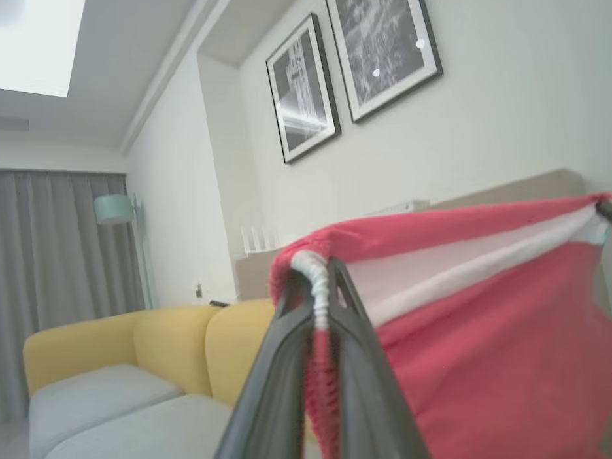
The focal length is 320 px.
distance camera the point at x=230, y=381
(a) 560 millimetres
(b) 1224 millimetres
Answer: b
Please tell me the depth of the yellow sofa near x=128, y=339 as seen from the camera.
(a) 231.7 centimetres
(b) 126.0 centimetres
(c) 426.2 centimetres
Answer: a
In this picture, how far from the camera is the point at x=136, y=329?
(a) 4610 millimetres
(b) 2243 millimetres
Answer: b
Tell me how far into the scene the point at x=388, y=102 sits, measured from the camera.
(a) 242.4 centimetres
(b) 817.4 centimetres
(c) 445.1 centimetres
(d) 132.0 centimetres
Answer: d
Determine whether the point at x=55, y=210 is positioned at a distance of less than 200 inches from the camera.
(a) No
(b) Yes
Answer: b
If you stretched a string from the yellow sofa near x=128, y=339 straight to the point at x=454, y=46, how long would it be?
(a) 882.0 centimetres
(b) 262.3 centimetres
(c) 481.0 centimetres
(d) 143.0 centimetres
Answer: b
